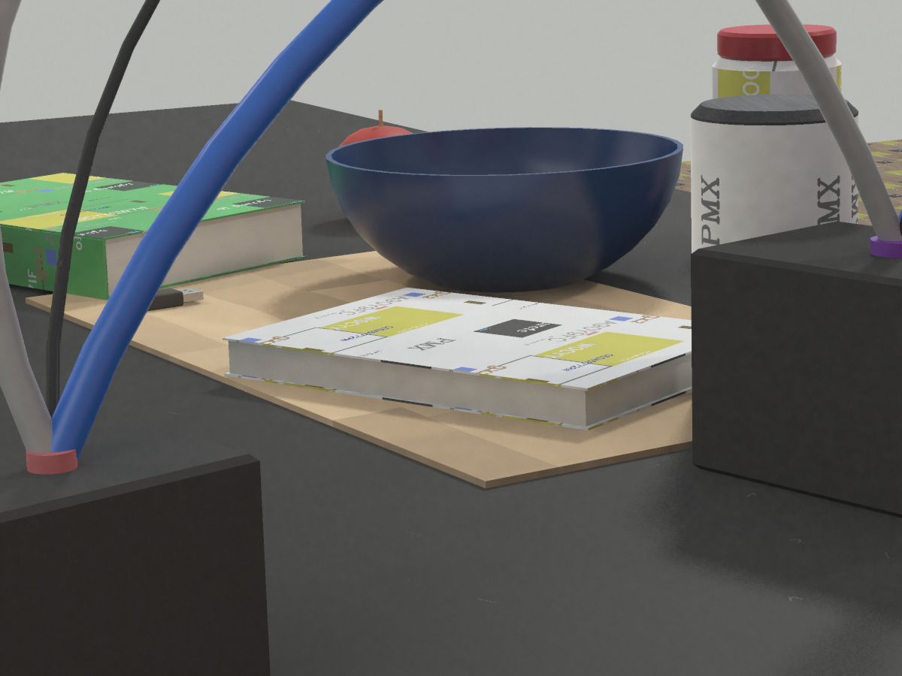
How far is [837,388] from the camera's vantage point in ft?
2.73

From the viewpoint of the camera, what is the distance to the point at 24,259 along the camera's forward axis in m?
1.27

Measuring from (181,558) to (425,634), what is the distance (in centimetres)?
11.5

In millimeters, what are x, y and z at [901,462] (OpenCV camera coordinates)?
(153, 42, 815)

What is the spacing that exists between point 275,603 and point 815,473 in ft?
0.69

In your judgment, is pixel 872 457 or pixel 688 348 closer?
pixel 872 457

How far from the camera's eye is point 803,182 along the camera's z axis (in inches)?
36.48

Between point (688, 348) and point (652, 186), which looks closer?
point (688, 348)

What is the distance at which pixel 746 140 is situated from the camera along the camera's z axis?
92.6cm

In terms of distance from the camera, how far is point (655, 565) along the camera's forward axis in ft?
2.55

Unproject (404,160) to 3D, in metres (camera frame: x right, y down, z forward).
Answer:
(-0.025, -0.098, 1.318)

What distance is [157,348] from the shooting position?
1115mm

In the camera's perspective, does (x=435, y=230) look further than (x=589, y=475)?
Yes

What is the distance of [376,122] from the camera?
1966 millimetres

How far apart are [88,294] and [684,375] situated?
0.38 meters

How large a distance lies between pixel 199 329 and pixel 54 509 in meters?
0.56

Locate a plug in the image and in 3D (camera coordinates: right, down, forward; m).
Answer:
(174, 297), at (-0.139, -0.020, 1.208)

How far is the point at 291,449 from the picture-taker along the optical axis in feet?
3.07
